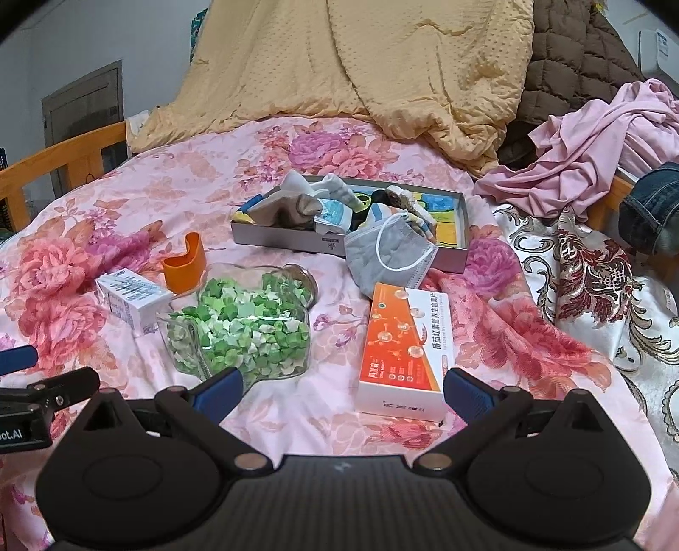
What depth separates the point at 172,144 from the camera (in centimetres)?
64.4

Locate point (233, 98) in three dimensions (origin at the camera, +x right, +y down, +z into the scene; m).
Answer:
(-0.337, -0.601, 0.783)

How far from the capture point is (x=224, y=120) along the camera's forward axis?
74.3 centimetres

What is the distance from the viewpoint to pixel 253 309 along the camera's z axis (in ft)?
0.926

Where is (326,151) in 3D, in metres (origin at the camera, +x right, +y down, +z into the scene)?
(-0.042, -0.335, 0.687)

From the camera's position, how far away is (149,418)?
7.5 centimetres

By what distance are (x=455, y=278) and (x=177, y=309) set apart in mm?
338

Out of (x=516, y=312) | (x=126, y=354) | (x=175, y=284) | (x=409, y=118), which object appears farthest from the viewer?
(x=409, y=118)

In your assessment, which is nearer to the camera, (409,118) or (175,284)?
(175,284)

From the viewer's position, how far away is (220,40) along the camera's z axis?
0.832 m

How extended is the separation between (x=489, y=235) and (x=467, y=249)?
0.076m

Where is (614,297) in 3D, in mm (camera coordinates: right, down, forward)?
(279, 3, 235)

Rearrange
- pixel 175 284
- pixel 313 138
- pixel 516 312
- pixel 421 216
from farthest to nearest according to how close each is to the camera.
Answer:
pixel 313 138 > pixel 421 216 > pixel 175 284 > pixel 516 312

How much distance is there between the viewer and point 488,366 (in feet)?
0.859

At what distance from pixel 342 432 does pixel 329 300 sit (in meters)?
0.160

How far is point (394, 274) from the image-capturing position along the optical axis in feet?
1.044

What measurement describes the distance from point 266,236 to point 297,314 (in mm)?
207

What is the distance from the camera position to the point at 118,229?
394 millimetres

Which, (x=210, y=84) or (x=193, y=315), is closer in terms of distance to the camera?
(x=193, y=315)

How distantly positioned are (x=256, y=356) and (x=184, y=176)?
0.502 m

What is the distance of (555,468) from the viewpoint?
0.146 feet

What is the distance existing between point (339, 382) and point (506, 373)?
0.494ft
